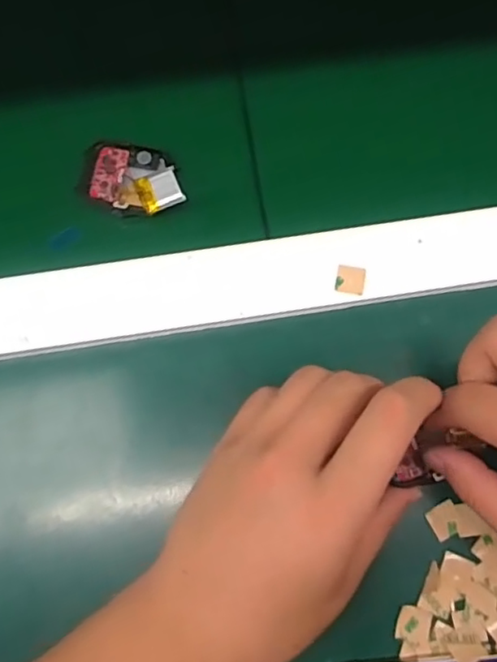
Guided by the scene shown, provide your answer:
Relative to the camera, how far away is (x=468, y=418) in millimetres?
234

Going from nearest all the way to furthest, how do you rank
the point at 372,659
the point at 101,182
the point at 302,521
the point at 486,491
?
the point at 302,521 < the point at 486,491 < the point at 372,659 < the point at 101,182

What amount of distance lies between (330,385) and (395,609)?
0.119 metres

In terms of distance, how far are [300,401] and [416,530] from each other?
0.328 feet

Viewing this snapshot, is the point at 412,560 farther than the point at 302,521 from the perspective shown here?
Yes

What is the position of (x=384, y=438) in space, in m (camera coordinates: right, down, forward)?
(0.050, 0.039, 0.214)

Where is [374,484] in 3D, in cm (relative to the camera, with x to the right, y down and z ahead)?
(4.6, 5.6, 21.2)

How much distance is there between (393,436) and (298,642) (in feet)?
0.295

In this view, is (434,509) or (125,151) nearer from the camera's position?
(434,509)

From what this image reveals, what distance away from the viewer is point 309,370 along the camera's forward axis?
0.849 feet

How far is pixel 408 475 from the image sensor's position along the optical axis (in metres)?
0.278

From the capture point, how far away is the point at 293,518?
21.1 cm

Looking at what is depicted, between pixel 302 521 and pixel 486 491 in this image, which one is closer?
pixel 302 521

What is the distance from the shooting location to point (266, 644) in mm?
218

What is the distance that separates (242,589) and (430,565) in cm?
11.3

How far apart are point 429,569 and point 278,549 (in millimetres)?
108

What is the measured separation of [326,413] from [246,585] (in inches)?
2.75

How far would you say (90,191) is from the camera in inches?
12.60

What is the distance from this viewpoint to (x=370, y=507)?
0.694 ft

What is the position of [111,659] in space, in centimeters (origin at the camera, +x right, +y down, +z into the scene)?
(-5.1, 12.4, 22.4)

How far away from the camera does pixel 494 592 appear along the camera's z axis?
276 mm

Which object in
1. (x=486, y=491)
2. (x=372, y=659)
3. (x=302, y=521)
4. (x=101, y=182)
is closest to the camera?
(x=302, y=521)

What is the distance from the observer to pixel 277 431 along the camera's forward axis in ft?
0.769
